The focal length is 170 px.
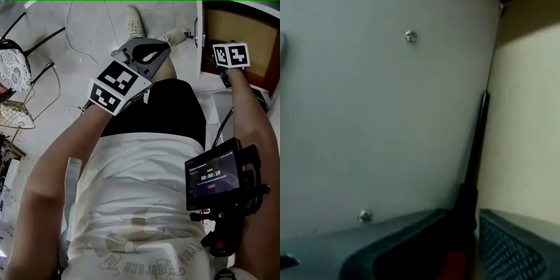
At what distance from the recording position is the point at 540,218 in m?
0.091

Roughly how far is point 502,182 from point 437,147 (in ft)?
0.157

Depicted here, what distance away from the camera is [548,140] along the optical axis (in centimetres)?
8.1

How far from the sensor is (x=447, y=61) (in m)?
0.101

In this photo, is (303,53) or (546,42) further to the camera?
(546,42)

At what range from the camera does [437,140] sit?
0.104 metres

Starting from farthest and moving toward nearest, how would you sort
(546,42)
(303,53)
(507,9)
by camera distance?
1. (507,9)
2. (546,42)
3. (303,53)

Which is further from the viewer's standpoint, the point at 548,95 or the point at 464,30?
the point at 464,30

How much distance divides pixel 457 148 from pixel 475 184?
3.8 cm

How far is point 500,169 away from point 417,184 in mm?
55

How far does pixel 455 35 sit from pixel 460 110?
0.168ft

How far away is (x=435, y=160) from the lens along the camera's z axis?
10.5cm

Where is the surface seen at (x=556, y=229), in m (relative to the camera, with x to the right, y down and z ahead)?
(0.083, 0.061, 0.085)

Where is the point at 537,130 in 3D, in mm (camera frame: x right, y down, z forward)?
(69, -5, 88)

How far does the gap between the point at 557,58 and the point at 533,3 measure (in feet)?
0.198

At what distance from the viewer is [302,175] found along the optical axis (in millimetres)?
69

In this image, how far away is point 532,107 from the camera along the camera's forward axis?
92 mm

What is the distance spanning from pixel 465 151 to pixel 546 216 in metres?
0.071

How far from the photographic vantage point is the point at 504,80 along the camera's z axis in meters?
0.113

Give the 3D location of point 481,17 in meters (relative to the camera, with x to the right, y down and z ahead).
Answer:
(0.045, -0.098, 0.113)

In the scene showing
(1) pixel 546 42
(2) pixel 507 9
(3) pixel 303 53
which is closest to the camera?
(3) pixel 303 53

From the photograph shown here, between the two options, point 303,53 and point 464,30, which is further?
point 464,30

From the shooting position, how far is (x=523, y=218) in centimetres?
9.7
